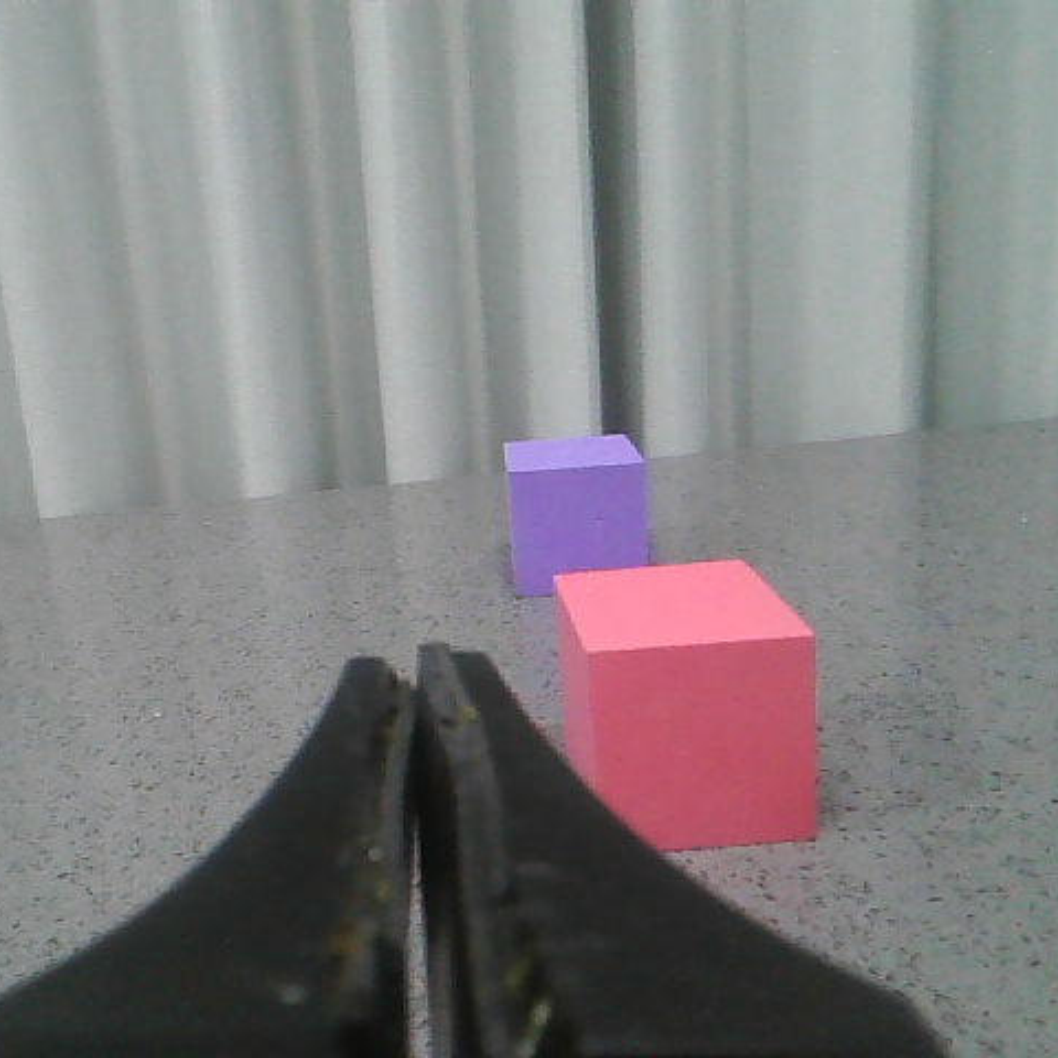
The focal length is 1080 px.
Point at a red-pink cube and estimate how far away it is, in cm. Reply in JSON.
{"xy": [686, 660], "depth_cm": 28.4}
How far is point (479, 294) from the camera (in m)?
0.72
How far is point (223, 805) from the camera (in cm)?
34.1
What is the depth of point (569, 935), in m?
0.07
